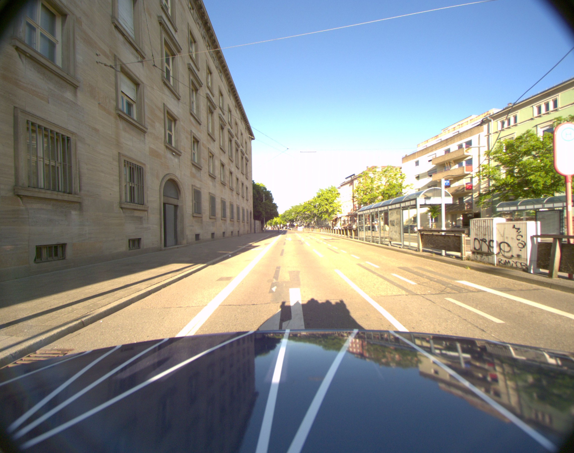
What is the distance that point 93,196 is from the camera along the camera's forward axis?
7.76 m

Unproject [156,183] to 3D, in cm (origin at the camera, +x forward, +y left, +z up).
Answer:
(1142, 744, 259)

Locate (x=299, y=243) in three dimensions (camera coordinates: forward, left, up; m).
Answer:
(19.00, -1.09, -1.35)

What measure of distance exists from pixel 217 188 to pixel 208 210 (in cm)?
352

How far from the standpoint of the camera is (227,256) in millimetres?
11542

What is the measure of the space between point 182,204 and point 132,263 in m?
6.31

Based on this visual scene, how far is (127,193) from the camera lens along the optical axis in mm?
9183

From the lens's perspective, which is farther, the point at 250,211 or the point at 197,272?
the point at 250,211

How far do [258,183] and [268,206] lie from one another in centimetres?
1027

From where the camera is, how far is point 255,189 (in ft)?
168

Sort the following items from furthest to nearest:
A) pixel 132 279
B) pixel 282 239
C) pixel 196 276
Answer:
pixel 282 239 → pixel 196 276 → pixel 132 279

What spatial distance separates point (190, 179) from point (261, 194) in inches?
1703

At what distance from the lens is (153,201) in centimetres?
1113

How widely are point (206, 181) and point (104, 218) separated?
425 inches

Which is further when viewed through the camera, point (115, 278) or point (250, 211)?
point (250, 211)

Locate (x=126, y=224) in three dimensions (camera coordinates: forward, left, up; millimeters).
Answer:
(9254, 7430, 213)

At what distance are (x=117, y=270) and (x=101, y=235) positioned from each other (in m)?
1.81

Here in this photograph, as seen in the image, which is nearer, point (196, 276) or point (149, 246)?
point (196, 276)

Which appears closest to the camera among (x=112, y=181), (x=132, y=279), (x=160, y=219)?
(x=132, y=279)

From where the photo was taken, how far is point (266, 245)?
1770 centimetres

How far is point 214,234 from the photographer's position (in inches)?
792

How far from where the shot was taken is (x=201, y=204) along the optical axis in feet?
55.8

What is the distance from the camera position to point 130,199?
395 inches
